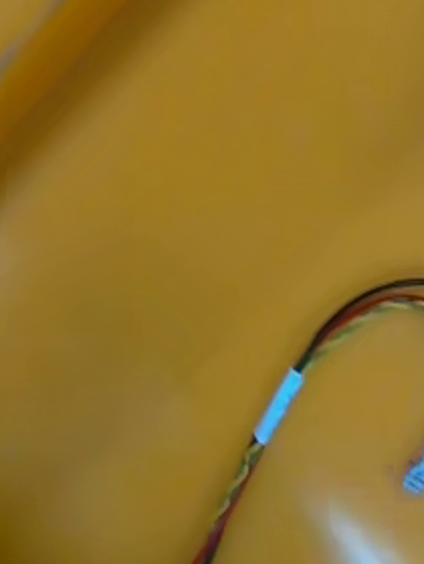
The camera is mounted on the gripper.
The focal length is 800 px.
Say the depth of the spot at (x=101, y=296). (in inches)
Approximately 8.3in
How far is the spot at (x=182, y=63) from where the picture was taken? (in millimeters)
Approximately 186mm
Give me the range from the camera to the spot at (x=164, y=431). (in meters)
Approximately 0.228m
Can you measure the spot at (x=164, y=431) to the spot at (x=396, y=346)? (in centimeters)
Approximately 6.8cm
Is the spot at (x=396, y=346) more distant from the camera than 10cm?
Yes
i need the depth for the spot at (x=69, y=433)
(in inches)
Approximately 9.0in
